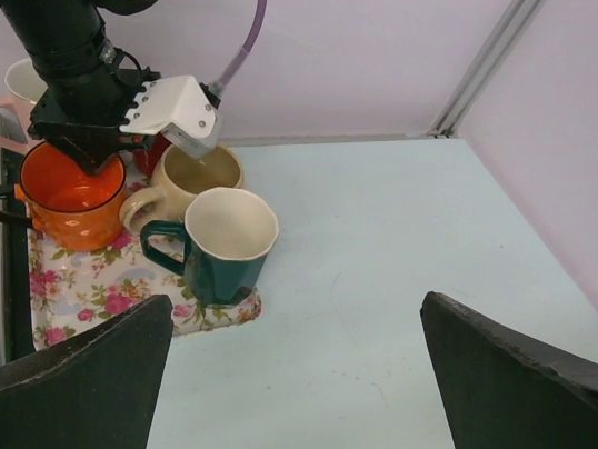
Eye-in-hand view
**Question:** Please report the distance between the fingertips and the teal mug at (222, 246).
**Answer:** 24.9 cm

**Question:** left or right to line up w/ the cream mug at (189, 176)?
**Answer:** left

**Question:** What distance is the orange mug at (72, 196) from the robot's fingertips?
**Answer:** 38.2 cm

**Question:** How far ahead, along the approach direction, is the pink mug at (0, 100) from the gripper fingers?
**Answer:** 28.3 cm

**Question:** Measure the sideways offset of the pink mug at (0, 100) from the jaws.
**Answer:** left 27.8 cm

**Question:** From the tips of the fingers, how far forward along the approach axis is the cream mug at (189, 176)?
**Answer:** 29.7 cm

